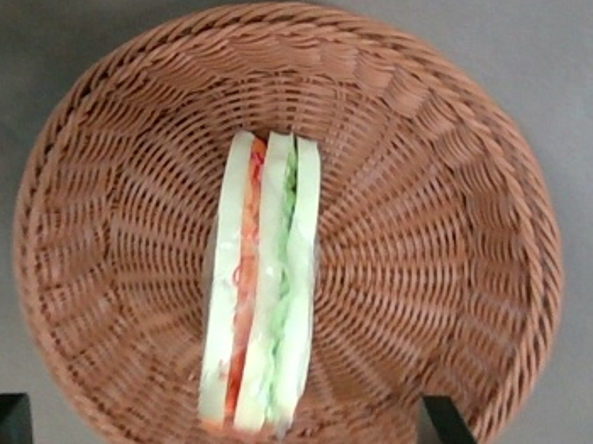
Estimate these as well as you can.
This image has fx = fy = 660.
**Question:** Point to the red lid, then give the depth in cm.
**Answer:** I'd need a view that shows the red lid, and this one doesn't.

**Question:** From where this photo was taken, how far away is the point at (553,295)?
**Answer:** Roughly 34.0 cm from the viewpoint.

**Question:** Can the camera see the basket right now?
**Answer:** yes

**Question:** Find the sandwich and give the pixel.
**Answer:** (261,283)

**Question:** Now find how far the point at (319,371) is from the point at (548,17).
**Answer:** ~24.6 cm

